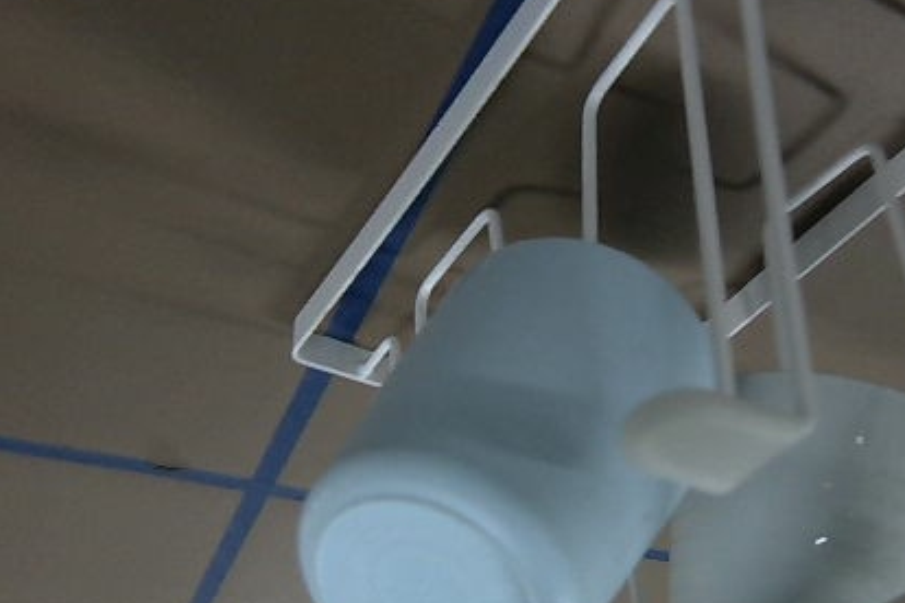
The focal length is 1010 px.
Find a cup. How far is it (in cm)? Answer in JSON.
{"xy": [482, 518], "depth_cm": 17.5}
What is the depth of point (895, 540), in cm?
24.3
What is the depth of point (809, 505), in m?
0.240
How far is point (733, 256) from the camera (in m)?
0.345
